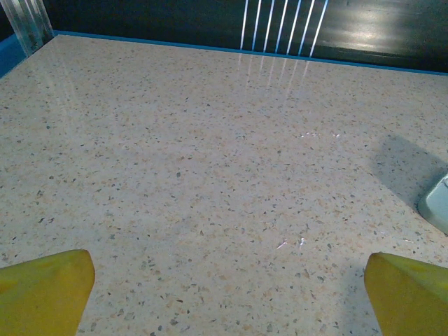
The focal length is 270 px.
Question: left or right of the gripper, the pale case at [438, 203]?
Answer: right

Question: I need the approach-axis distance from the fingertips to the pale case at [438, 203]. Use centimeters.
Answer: roughly 12.0 cm

